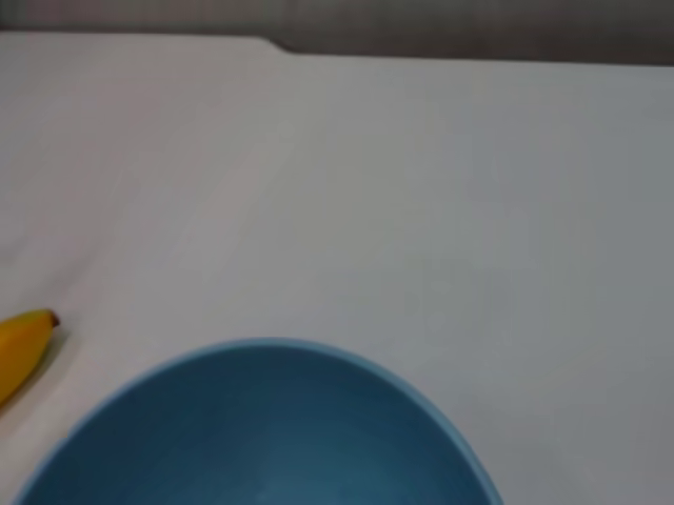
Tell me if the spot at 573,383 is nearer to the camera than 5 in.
No.
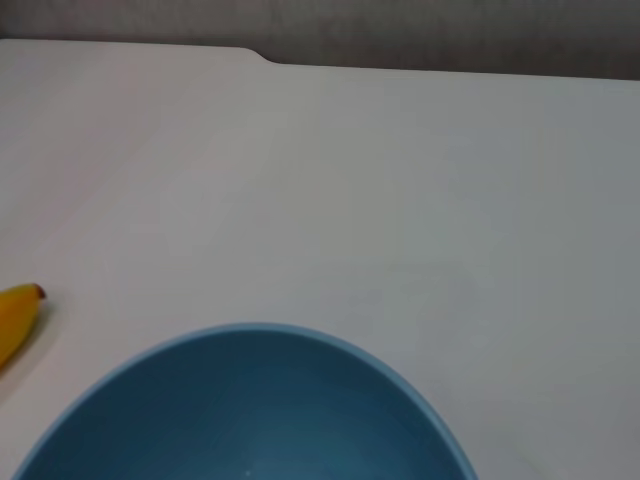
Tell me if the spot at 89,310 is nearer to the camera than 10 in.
No.
